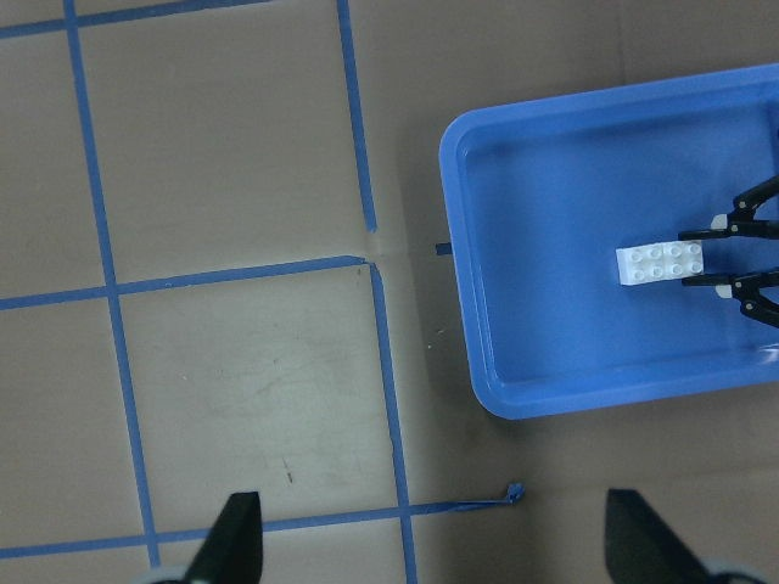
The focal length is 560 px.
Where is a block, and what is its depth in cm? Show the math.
Location: (656, 260)
Opposite edges: (617, 268), (703, 256)
Size in pixels = √((703 − 617)² + (268 − 256)²) = 87 px
True size ≈ 7.1 cm
Depth = focal length × true size ÷ size in pixels = 560 × 7.1 ÷ 87 = 45.7 cm
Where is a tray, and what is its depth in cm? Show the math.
Location: (583, 402)
Opposite edges: (605, 90), (651, 399)
Size in pixels = √((651 − 605)² + (399 − 90)²) = 312 px
True size ≈ 26.4 cm
Depth = focal length × true size ÷ size in pixels = 560 × 26.4 ÷ 312 = 47.4 cm
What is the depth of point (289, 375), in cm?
51.9
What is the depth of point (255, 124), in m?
0.50
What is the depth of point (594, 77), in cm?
49.3
